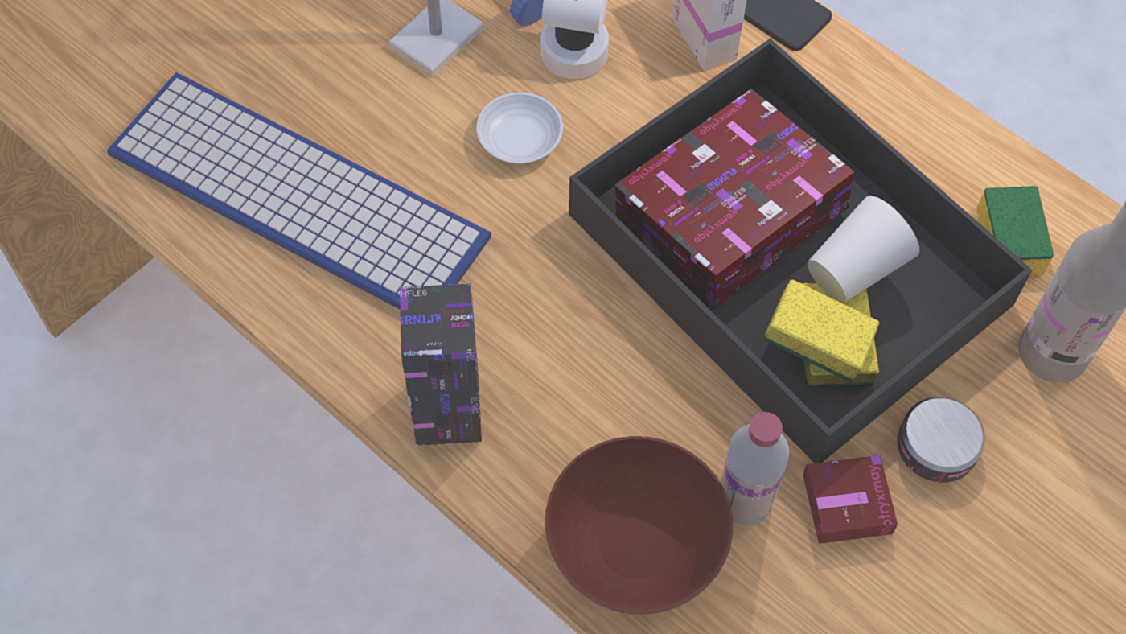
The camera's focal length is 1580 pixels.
- what is distance of the box at (x=441, y=363) to the camera
Tell me briefly.
- The distance from the camera to the box at (x=441, y=363) is 1.48 metres.
- How far does the camera sit from the sponge at (x=821, y=331)? Tell me briefly.
- The sponge at (x=821, y=331) lies at roughly 1.62 metres from the camera.
- How long would a straight line from the bowl at (x=639, y=524) to the box at (x=441, y=363) be? Tell me briefly.
- As the crow flies, the bowl at (x=639, y=524) to the box at (x=441, y=363) is 0.28 metres.
- What depth does the camera see the bowl at (x=639, y=524) at? Tell me briefly.
- Relative to the camera, the bowl at (x=639, y=524) sits at a depth of 1.59 metres.
